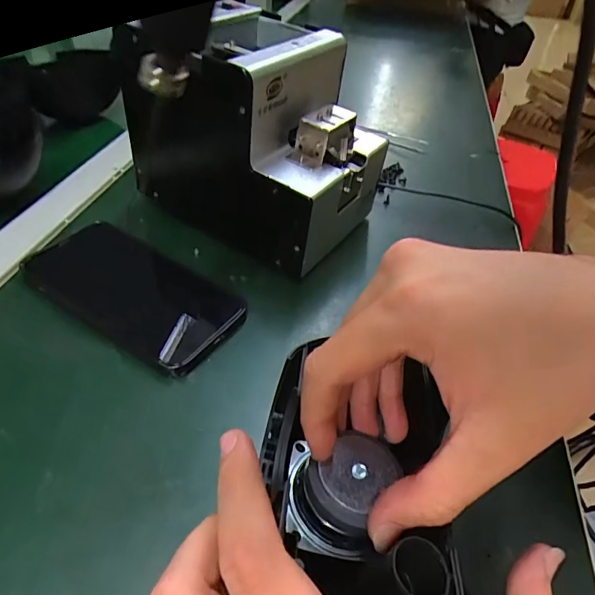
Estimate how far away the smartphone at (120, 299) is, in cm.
32.4
